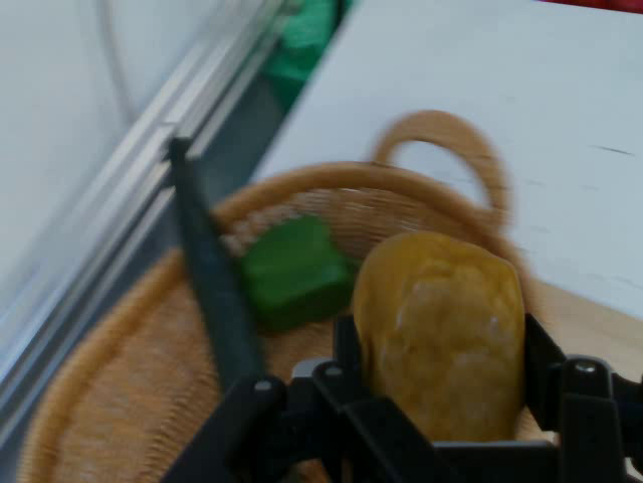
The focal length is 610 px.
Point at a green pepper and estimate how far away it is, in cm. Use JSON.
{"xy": [291, 275], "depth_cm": 42.1}
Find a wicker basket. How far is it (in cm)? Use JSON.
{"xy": [112, 403], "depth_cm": 42.7}
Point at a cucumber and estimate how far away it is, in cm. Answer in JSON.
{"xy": [217, 301], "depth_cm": 40.4}
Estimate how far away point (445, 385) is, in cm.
15.4
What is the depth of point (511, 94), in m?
0.572
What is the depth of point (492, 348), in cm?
15.6
